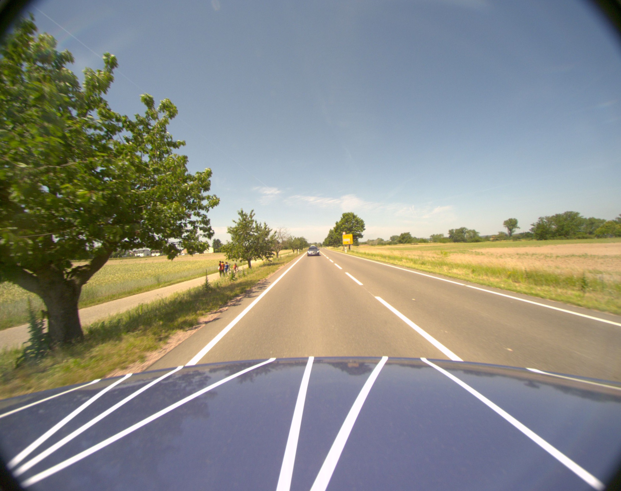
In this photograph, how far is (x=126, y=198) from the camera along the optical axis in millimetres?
4592

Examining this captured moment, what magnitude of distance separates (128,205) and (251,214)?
14.9 meters

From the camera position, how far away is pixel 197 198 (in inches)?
238

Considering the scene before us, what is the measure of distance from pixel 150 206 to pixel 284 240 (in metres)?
29.3

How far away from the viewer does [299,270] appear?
1466cm

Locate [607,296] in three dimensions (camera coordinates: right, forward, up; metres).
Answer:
(8.14, 6.00, -1.33)

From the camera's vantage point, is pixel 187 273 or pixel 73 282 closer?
pixel 73 282

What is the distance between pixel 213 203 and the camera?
6744 millimetres

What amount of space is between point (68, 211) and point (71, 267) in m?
1.39

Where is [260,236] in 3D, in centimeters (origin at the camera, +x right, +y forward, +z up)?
(-437, 1869, 93)

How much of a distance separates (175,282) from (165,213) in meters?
15.4

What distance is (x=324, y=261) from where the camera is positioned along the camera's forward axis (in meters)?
22.8

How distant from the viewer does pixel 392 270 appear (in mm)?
13203

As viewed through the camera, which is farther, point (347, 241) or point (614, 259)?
point (347, 241)

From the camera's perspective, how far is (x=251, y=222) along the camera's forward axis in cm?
1903

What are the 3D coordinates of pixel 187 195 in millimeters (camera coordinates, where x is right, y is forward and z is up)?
(-3303, 5798, 1384)

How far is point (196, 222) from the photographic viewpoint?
6.44 m

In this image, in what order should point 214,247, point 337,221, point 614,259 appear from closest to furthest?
point 214,247 → point 614,259 → point 337,221

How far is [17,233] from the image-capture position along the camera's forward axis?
3.91 meters

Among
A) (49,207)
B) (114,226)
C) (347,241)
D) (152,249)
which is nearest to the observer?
(49,207)

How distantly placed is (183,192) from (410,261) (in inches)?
711

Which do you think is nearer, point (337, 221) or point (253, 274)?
point (253, 274)

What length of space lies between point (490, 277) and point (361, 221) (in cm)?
4669
